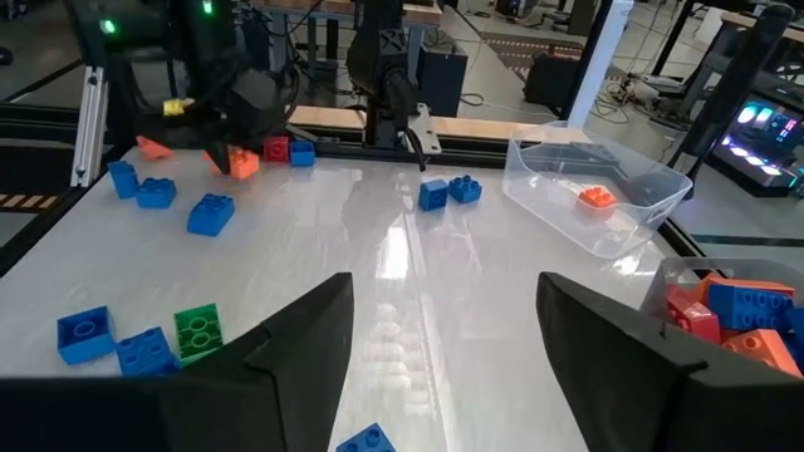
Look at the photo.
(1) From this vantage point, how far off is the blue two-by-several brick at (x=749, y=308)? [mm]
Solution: 305 mm, roughly.
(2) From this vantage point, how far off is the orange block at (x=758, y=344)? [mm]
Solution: 292 mm, roughly.
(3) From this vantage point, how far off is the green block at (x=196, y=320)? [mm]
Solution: 325 mm, roughly.
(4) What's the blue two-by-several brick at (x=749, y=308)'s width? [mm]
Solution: roughly 30 mm
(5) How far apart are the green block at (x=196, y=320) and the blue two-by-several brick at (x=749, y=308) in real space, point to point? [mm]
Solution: Around 428 mm, point to point.
